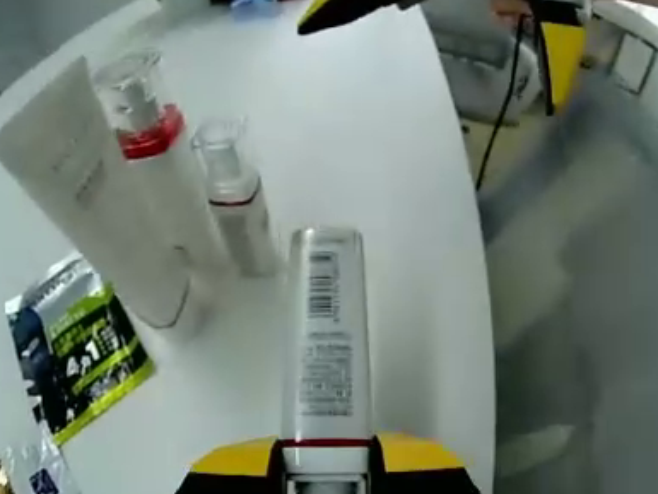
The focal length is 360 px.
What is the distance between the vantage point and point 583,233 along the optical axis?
0.218 meters

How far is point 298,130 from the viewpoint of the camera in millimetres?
379

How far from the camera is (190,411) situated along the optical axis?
0.203 metres

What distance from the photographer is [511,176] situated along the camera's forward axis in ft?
0.949

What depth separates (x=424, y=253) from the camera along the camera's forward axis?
0.908 ft

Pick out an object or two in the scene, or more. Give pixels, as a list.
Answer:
- clear barcode-labelled bottle (323,334)

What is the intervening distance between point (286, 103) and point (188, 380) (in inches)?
13.23

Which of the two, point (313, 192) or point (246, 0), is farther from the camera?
point (246, 0)

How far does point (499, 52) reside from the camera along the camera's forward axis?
121.2cm

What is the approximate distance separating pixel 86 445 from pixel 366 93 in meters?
0.469

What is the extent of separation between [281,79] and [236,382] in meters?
0.403

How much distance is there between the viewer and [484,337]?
0.764ft

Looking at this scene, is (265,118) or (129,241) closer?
(129,241)

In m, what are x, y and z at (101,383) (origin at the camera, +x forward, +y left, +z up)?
(0.208, 0.163, -0.094)

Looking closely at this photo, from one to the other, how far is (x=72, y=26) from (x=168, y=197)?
2.802 metres

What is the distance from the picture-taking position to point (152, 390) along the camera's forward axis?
8.25 inches

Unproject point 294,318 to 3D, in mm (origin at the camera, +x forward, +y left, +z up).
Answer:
(122, 12, -24)

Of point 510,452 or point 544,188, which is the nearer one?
point 510,452
